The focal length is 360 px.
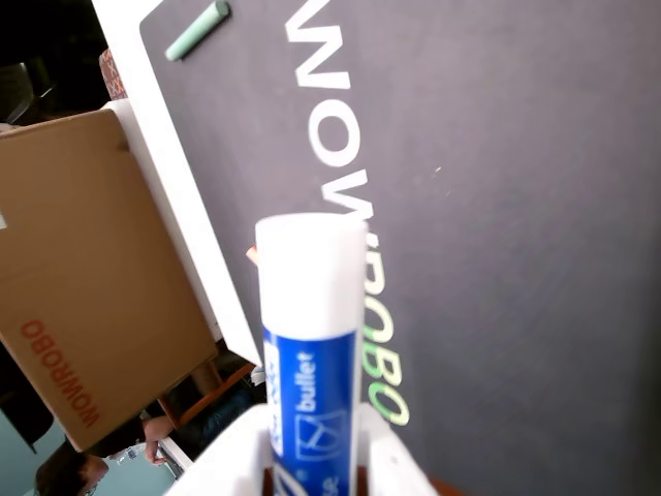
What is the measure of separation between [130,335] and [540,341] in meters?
0.506

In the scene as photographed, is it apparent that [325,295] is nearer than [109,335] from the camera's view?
Yes

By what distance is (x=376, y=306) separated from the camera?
0.256 meters

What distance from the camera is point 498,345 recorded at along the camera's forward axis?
7.96 inches

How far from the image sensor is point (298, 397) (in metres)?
0.076

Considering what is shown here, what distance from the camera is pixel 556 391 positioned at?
0.625ft

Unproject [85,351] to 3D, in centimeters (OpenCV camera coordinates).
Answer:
(-31.5, 12.8, 46.6)

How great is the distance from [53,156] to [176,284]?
22.3 centimetres

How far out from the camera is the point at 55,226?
428 mm

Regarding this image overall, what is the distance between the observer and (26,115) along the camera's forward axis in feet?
4.261

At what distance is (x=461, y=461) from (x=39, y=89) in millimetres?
1744

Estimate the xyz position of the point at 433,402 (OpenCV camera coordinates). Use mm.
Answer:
(76, 108, 259)

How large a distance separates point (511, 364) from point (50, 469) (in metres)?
1.816

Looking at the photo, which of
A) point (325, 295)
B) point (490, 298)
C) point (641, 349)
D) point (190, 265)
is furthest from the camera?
point (190, 265)

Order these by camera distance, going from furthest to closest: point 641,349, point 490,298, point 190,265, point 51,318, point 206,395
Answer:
point 206,395
point 190,265
point 51,318
point 490,298
point 641,349

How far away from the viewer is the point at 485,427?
0.236 meters

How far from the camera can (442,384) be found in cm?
24.6

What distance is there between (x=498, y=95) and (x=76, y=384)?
1.834 ft

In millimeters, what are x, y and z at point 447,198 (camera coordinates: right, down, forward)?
(62, -28, 186)

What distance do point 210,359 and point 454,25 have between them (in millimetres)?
587

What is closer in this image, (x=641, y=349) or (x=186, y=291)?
(x=641, y=349)

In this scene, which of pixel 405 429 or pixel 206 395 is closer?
pixel 405 429

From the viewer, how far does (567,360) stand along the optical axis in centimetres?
17.9
